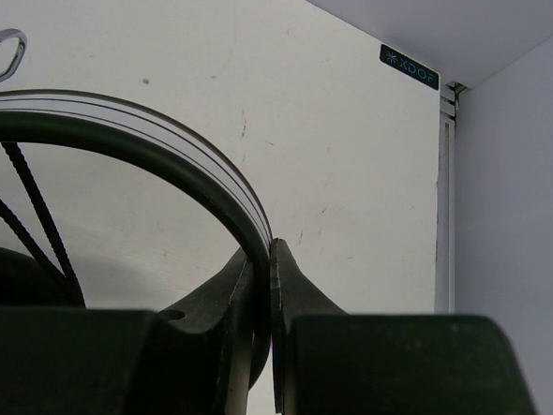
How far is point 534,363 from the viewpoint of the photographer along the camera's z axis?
0.38 meters

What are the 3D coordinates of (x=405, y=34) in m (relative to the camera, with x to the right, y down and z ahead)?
(0.186, -0.250, 0.524)

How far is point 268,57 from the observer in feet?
1.47

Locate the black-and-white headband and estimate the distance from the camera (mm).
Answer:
(168, 151), 103 mm

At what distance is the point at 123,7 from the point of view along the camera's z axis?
1.294 feet

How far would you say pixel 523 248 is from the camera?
42.7cm

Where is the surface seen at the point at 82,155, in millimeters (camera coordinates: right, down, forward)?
(-178, -47, 336)

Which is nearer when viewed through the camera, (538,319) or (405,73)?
(538,319)

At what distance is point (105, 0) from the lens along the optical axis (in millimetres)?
388

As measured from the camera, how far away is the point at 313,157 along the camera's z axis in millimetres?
433

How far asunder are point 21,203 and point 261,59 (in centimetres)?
29.7

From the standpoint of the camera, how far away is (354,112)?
47.7cm

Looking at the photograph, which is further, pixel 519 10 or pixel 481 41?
pixel 481 41

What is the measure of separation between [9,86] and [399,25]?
1.564ft

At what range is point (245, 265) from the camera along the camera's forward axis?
0.365 ft

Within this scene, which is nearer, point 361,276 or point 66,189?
point 66,189

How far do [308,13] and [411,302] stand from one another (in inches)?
15.67

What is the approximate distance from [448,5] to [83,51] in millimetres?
443
